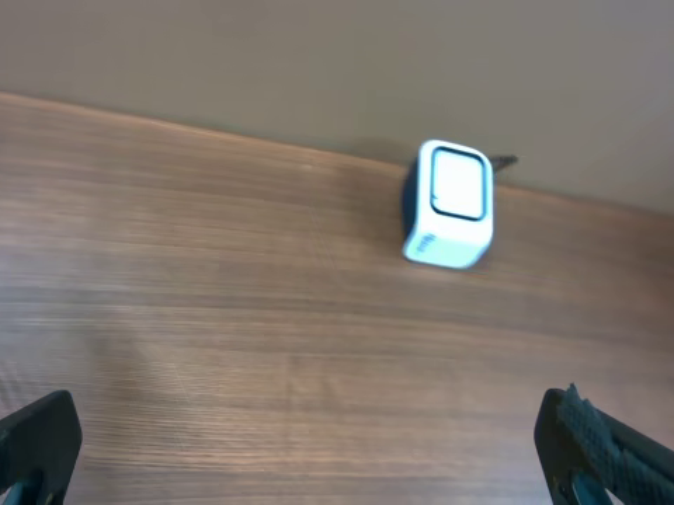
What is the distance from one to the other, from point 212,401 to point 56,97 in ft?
1.33

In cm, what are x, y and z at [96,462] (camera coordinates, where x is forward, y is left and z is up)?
(33.1, 18.2, -15.9)

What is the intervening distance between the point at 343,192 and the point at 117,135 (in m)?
0.27

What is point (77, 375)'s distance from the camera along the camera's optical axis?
360 mm

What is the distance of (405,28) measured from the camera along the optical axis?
0.48 m

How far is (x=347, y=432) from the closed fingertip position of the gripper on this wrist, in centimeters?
33.4

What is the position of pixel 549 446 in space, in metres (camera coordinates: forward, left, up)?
(0.093, -0.042, -0.039)

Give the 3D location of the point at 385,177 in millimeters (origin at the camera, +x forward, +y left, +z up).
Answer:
(598, -62, 97)

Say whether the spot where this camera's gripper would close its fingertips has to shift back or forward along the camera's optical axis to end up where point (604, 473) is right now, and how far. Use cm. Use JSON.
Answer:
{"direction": "back", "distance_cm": 1.8}

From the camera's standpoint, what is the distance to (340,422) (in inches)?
16.00

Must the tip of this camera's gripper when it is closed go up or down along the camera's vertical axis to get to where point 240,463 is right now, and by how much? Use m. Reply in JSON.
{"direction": "down", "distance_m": 0.137}

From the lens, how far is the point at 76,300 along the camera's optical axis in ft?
1.28

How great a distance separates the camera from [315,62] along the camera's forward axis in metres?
0.50

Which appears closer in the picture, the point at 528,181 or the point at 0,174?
the point at 0,174

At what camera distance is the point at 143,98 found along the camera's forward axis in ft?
1.72

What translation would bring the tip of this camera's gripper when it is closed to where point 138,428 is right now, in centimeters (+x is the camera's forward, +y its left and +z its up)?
(25.8, 15.2, -10.7)

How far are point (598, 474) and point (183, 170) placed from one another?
498mm

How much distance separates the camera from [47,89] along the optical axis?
50.3cm

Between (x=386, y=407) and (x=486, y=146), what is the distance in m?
0.38

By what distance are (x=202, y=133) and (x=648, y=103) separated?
0.55 meters

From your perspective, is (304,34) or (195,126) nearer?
(304,34)

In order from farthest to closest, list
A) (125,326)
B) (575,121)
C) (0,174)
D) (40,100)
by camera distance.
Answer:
(575,121)
(40,100)
(0,174)
(125,326)

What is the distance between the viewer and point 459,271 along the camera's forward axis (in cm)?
54.9

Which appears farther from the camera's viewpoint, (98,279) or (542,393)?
(542,393)

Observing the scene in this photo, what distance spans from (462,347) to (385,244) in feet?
0.46

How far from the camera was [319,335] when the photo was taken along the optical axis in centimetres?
44.7

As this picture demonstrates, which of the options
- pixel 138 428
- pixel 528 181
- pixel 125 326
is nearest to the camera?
pixel 138 428
